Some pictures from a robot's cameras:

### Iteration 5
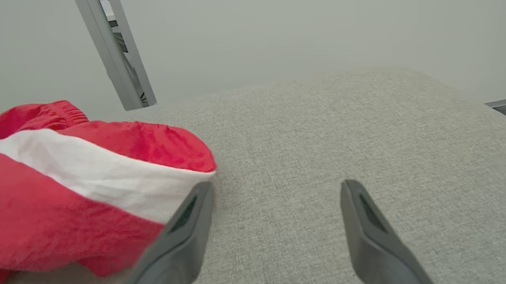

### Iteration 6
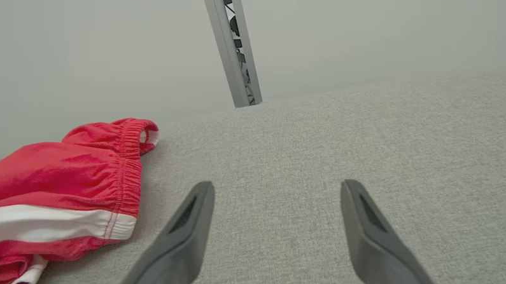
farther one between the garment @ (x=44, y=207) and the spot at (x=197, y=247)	The garment @ (x=44, y=207).
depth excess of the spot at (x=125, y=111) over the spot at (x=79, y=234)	54.7 cm.
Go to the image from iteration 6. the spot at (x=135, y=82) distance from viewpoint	73.4 cm.

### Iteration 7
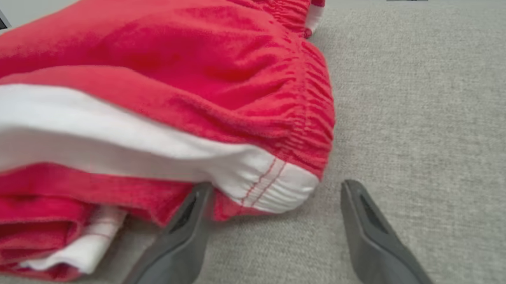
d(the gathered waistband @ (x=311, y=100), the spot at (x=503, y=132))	8.7 cm.
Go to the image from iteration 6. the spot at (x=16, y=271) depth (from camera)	20.9 cm.
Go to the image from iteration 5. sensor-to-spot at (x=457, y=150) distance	24.1 cm.
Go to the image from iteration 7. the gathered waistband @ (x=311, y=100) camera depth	10.1 cm.
